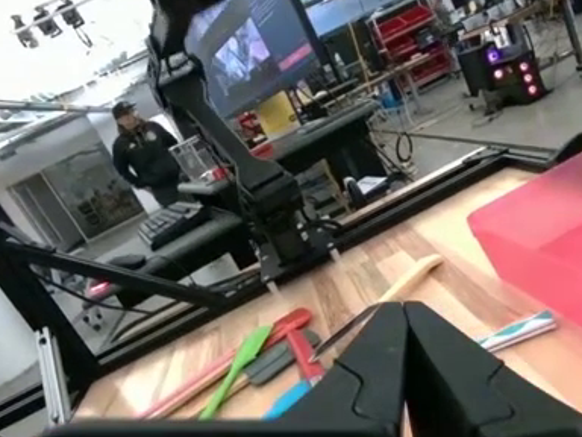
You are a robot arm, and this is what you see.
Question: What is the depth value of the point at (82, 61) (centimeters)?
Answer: 518.5 cm.

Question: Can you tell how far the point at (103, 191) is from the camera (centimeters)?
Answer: 542.6 cm.

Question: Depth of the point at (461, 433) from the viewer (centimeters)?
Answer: 6.1 cm.

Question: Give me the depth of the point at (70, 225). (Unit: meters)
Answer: 5.365 m.

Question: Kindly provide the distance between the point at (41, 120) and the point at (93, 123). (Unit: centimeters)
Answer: 44.6 cm.

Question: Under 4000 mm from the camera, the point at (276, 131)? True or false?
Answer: True.

